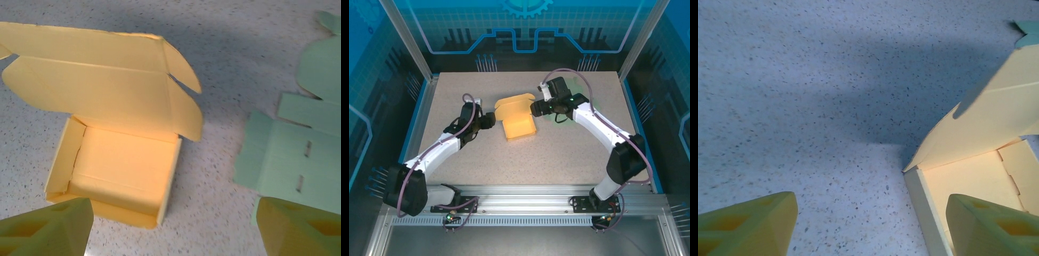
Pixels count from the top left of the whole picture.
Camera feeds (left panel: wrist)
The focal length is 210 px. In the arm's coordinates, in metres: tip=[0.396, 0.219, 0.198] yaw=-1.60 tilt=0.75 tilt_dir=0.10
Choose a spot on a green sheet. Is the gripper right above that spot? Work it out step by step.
Green sheet: pixel (287, 155)
Spot straight below the gripper: (190, 196)
Error right in the picture ≈ 0.125 m
Error up in the picture ≈ 0.050 m
Picture right, in the arm's axes = (cos(yaw), sin(yaw)) = (cos(-1.60), sin(-1.60)) = (-0.029, -1.000)
Picture up, in the arm's axes = (-sin(yaw), cos(yaw)) = (1.000, -0.029)
Move = error right · picture right + error up · picture up = 0.125 · (-0.029, -1.000) + 0.050 · (1.000, -0.029) = (0.046, -0.126) m
New position = tip + move = (0.396, 0.219) + (0.046, -0.126) = (0.442, 0.093) m
Distance to move = √(0.046² + (-0.126)²) = 0.134 m
Lined up (within 0.02 m)? 0.134 ≥ 0.02, so no
